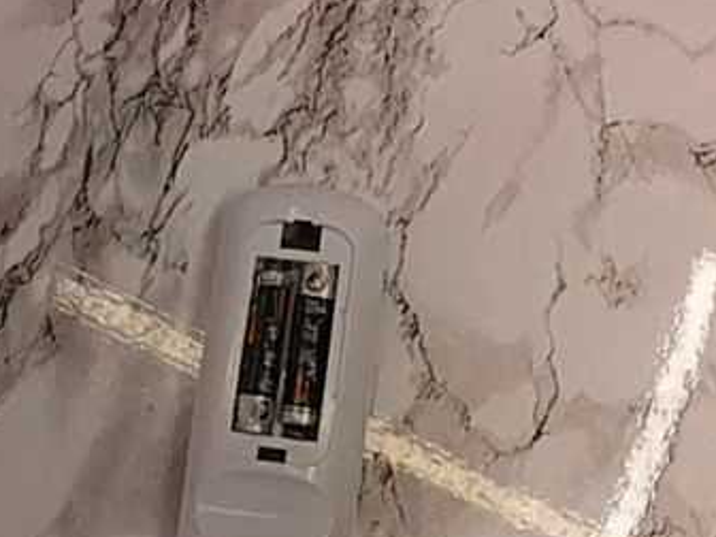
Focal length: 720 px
Range to the spot at (39, 312) in mm? Digits only.
Answer:
198
What's the length of the vector from the remote control seen at (269, 461) to the batteries seen at (288, 346) in mm? Digits only.
Answer:
29
distance from the spot at (497, 501) to the spot at (324, 94) in mm? Digits only.
Answer:
132
depth check: the spot at (324, 94) vs the batteries seen at (288, 346), which is farther
Answer:
spot at (324, 94)
I need to know if the remote control seen at (269, 461) is closer than 80 millimeters to the camera. True or false?
Answer:
False.
the depth at the spot at (271, 52) in mm? Digits only.
Answer:
224
